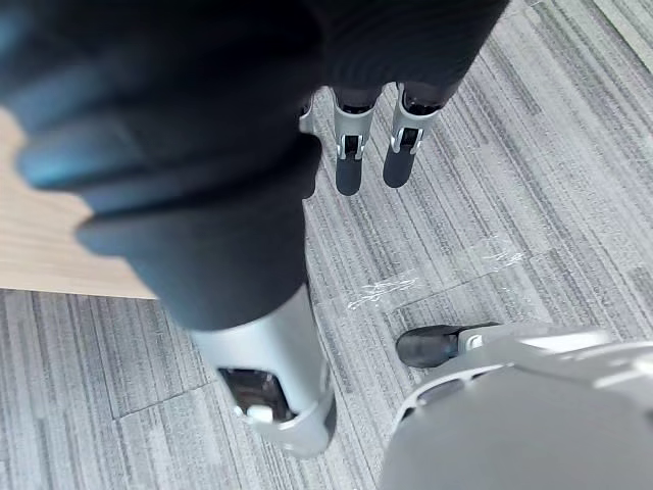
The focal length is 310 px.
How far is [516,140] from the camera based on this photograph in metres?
0.58

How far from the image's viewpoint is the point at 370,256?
0.61 metres

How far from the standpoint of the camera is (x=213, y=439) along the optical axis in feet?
2.07

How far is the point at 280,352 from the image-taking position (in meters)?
0.08

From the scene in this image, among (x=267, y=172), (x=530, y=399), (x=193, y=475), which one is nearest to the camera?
(x=267, y=172)

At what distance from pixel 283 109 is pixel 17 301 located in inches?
45.44

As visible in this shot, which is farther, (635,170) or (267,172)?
(635,170)

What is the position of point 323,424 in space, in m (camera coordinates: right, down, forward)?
(0.002, 0.057, 0.106)

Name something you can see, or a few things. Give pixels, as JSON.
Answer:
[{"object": "wood panel", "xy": [30, 245]}]

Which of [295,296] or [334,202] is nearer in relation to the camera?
[295,296]

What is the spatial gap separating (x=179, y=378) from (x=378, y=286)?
0.47 metres

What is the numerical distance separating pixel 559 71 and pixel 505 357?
0.64 metres

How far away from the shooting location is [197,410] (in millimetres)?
650

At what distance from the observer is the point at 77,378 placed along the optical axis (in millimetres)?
749

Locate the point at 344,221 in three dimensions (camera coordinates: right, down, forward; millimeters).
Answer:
(55, -72, 633)

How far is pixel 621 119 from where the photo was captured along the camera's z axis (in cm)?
54.0

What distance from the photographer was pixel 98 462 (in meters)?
0.70

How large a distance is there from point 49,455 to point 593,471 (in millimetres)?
1057
